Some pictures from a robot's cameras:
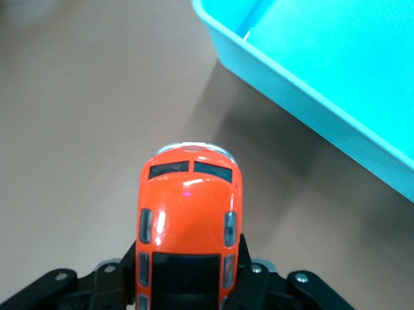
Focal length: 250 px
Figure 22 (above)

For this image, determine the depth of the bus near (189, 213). roughly 9.8 cm
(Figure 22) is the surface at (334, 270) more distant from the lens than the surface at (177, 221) yep
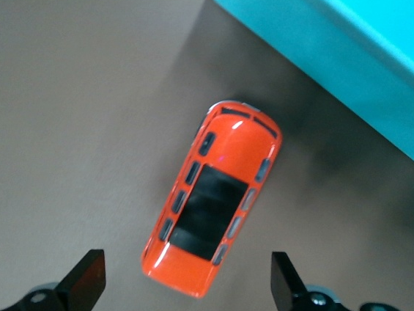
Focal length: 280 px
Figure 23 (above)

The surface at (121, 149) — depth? roughly 20.8 cm
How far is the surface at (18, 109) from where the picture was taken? roughly 20.7 cm
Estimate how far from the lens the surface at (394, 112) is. roughly 14.9 cm
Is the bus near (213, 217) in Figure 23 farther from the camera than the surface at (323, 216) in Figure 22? nope
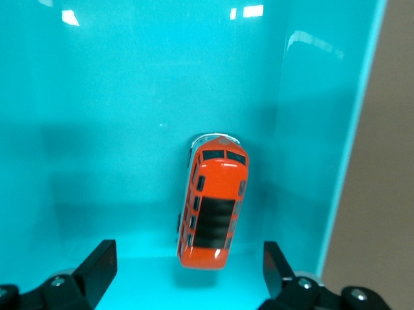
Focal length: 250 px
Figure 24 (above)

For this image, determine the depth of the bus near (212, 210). roughly 20.5 cm
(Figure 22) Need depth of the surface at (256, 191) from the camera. roughly 23.2 cm
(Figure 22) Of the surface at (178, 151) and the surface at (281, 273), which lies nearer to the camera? the surface at (178, 151)
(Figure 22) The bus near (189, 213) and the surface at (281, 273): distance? roughly 18.0 cm
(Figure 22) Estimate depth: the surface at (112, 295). roughly 9.1 cm
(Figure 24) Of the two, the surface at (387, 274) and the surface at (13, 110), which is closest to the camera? the surface at (13, 110)
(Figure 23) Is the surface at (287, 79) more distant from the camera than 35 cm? nope
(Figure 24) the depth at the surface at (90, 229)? roughly 25.2 cm
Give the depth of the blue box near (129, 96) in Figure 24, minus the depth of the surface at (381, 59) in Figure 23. 10.6 cm
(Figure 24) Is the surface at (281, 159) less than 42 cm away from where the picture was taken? yep
